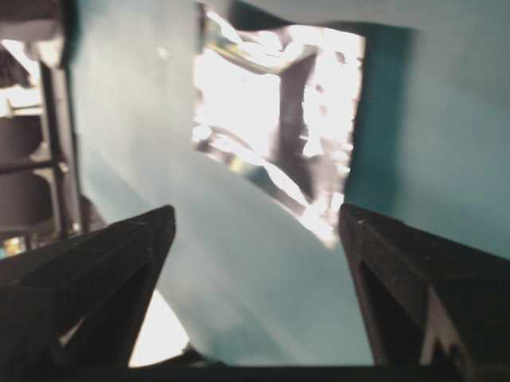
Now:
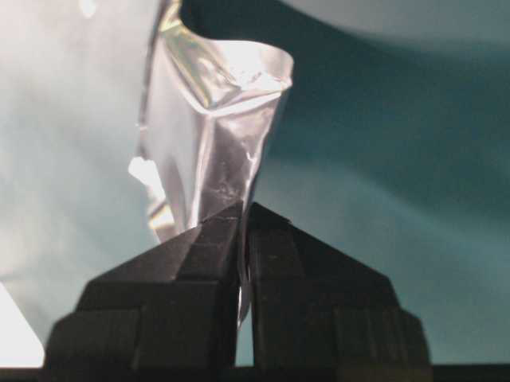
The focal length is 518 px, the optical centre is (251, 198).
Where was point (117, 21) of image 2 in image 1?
[176, 58]
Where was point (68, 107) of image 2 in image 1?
[161, 124]
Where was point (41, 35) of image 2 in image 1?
[142, 82]
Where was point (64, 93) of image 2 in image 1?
[158, 116]
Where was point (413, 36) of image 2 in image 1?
[300, 15]
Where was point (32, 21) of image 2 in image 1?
[137, 75]
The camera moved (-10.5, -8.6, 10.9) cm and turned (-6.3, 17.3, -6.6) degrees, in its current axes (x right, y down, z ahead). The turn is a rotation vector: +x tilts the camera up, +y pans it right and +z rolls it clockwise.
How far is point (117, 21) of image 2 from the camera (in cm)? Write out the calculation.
Match in image 1: (176, 58)
Lens distortion: small
Without the rotation = (176, 58) rotated by (6.3, -17.3, 6.6) degrees = (20, -41)
Disparity in x = 20 - 117 = -97 px
Pixels from centre = 20 - 251 = -231 px
Depth = (focal length * move right - pixels from centre * move ahead) / disparity = (518 * (-10.5) - (-231) * 10.9) / (-97) = (-5439 - (-2517.9)) / (-97) = -2921.1 / (-97) = 30.1 cm
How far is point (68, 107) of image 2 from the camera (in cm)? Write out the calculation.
Match in image 1: (161, 124)
Lens distortion: small
Without the rotation = (161, 124) rotated by (6.3, -17.3, 6.6) degrees = (-5, 32)
Disparity in y = 32 - 107 = -75 px
Pixels from centre = 32 - 198 = -166 px
Depth = (focal length * move down - pixels from centre * move ahead) / disparity = (518 * (-8.6) - (-166) * 10.9) / (-75) = (-4454.8 - (-1809.4)) / (-75) = -2645.4 / (-75) = 35.3 cm
